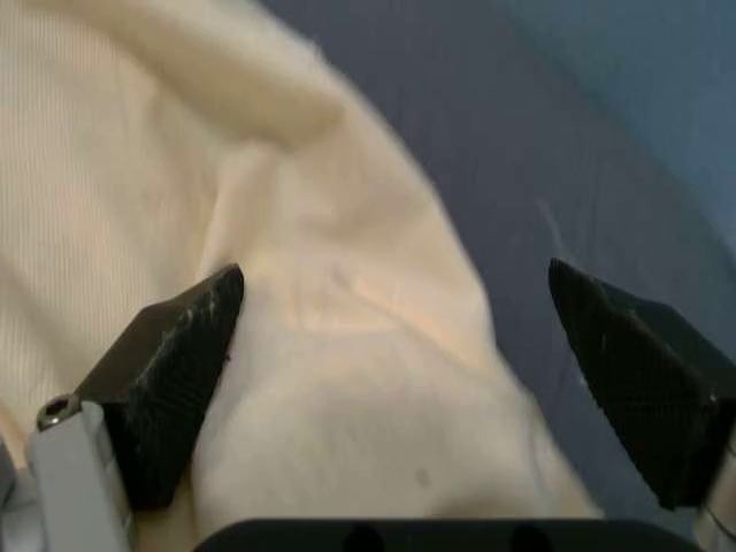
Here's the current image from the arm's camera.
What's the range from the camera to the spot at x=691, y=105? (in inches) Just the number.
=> 13.6
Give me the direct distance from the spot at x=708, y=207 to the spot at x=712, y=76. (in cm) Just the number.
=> 9.6
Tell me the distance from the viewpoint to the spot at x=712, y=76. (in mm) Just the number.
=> 331
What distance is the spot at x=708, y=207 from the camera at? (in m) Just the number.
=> 0.369
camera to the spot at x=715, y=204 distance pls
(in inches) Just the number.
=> 14.4
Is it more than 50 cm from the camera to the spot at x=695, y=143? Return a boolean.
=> false
